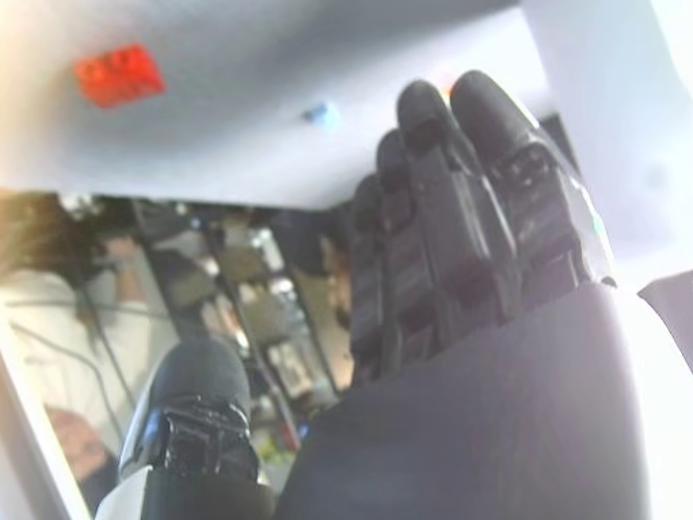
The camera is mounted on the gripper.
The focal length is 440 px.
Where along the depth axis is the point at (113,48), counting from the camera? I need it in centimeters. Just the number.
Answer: 21
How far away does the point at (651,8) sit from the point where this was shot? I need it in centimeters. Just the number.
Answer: 13
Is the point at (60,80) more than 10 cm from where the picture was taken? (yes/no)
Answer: yes
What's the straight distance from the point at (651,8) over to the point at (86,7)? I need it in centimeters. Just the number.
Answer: 20
